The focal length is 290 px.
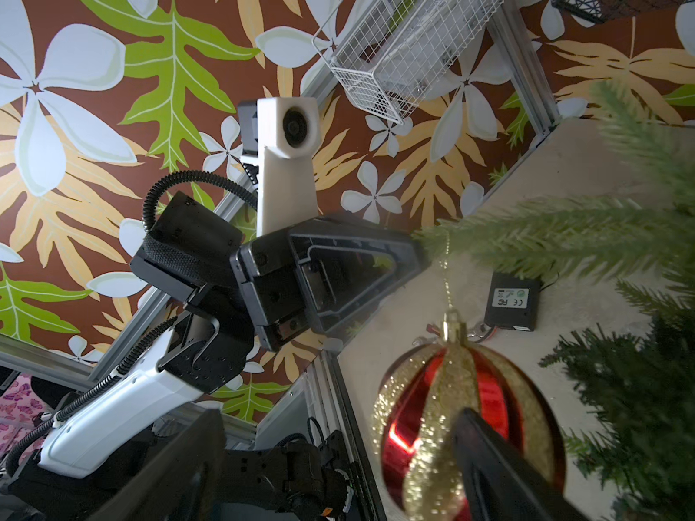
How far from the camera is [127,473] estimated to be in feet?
1.130

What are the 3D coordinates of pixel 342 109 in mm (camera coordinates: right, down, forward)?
(-10, -260, 539)

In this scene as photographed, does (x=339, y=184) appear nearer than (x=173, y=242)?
No

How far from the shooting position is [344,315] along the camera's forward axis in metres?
0.176

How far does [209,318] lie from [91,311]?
49.3 cm

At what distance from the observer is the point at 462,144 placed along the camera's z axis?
64.7 centimetres

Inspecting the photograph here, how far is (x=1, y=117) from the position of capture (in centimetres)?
39.8

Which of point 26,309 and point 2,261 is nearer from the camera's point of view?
point 2,261

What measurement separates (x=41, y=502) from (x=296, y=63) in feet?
2.034

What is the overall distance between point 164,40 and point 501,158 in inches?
27.04

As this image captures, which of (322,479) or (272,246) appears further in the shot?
(322,479)

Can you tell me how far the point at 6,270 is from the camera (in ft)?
1.566

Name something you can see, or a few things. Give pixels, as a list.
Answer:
- pale outstretched branch [553,238]
- red-and-gold ornament [431,406]

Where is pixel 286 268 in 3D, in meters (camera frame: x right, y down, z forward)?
(-0.039, 0.004, 0.183)

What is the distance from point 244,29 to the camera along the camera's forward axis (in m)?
0.444

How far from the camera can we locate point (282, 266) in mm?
180

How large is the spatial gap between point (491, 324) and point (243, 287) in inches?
16.94

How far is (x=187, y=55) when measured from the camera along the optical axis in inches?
17.14
